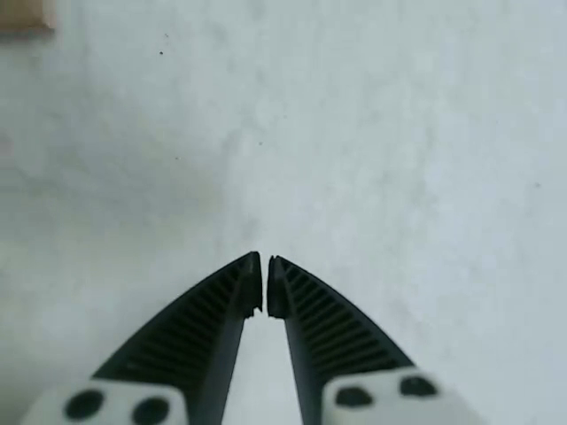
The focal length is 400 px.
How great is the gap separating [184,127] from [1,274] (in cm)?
9.2

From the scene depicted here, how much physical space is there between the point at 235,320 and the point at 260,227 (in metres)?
0.057

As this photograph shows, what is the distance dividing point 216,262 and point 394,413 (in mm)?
101

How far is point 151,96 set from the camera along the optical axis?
0.150m

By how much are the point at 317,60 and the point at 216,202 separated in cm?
6.7

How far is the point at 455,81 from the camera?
155mm

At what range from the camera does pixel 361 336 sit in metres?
0.093

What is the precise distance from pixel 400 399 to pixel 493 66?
135 mm

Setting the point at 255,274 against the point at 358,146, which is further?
the point at 358,146

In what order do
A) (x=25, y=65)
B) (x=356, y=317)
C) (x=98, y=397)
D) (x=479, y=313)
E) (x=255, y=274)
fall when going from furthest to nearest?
1. (x=479, y=313)
2. (x=25, y=65)
3. (x=255, y=274)
4. (x=356, y=317)
5. (x=98, y=397)

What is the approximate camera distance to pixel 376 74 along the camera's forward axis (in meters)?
0.154

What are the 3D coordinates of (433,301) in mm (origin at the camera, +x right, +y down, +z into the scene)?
(58, 37, 166)

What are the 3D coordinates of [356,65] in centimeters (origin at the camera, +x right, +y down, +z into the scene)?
(2.4, -5.6, 15.3)

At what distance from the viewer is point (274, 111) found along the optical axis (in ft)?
0.504

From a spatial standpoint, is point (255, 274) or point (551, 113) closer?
point (255, 274)

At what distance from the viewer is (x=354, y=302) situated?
0.165 metres

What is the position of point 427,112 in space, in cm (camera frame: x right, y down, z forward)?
(5.3, -3.9, 15.6)

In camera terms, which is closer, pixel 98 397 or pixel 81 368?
pixel 98 397

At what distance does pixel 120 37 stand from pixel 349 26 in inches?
3.34

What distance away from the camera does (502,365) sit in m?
0.171

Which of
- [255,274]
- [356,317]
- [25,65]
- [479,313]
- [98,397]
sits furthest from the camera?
[479,313]

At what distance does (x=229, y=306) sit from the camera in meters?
0.105

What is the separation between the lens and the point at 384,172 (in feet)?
0.520
